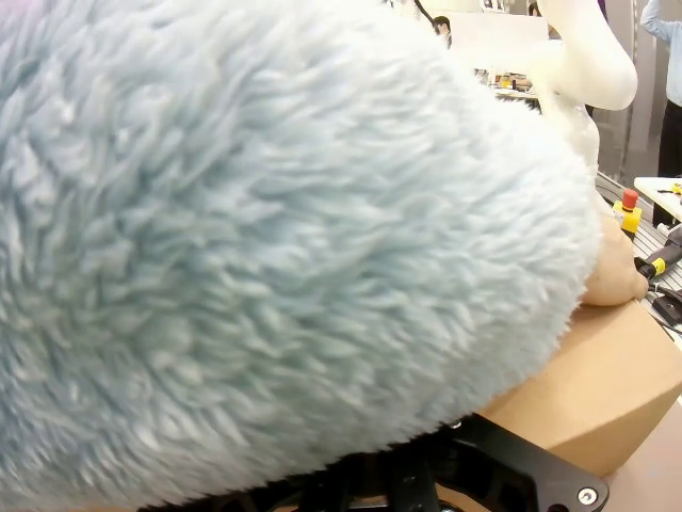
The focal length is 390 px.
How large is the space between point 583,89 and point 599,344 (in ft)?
1.709

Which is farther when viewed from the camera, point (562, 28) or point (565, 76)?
point (565, 76)

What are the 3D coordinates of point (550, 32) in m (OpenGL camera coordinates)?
(1.250, 1.337, -1.741)

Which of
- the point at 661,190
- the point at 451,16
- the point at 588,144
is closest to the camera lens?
the point at 588,144

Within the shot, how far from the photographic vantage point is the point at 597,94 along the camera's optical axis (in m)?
0.473

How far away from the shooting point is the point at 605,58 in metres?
0.429

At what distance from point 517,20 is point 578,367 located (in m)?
2.360

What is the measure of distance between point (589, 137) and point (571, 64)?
0.444ft

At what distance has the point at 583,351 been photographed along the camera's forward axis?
6.46 inches

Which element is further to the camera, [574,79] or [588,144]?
[588,144]

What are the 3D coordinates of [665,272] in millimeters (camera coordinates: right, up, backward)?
(648, -24, -564)

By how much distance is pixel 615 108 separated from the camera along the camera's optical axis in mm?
471

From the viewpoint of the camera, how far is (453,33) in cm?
195.1

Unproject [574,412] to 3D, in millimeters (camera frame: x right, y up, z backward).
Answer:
(103, -66, -136)

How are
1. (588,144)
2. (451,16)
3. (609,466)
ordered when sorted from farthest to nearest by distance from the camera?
1. (451,16)
2. (588,144)
3. (609,466)

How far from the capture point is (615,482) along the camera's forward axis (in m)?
0.179

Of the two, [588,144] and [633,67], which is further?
[588,144]

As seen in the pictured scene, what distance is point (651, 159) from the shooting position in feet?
8.225

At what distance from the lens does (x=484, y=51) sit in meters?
1.942

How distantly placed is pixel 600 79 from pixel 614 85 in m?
0.025

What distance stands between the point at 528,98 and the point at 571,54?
1757 millimetres

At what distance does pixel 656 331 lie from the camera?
165 mm

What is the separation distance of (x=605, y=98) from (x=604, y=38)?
99 mm
